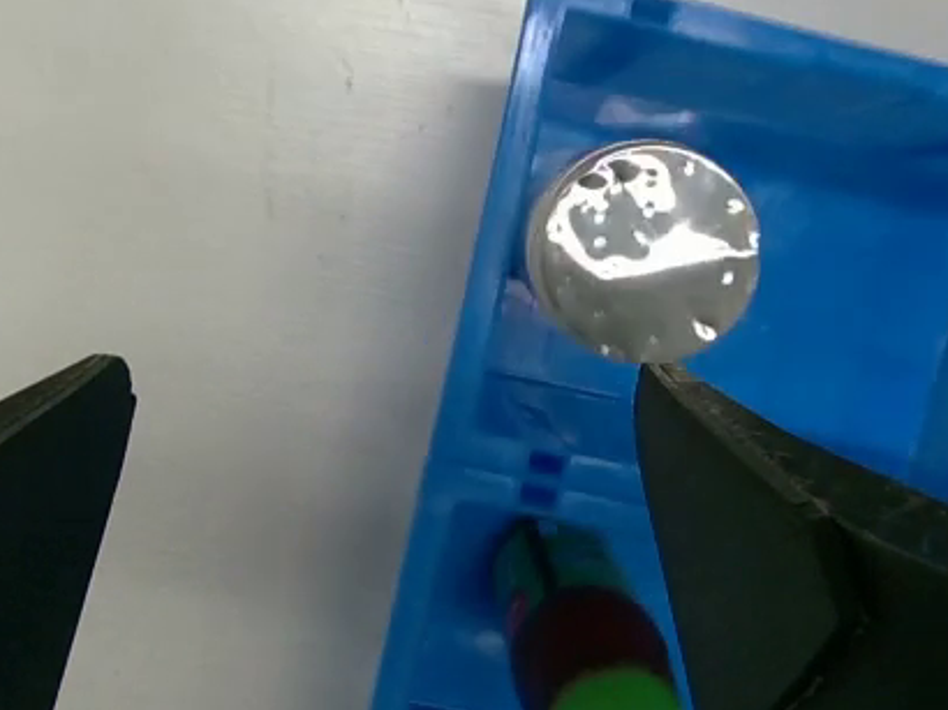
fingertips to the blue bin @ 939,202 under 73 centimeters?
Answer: yes
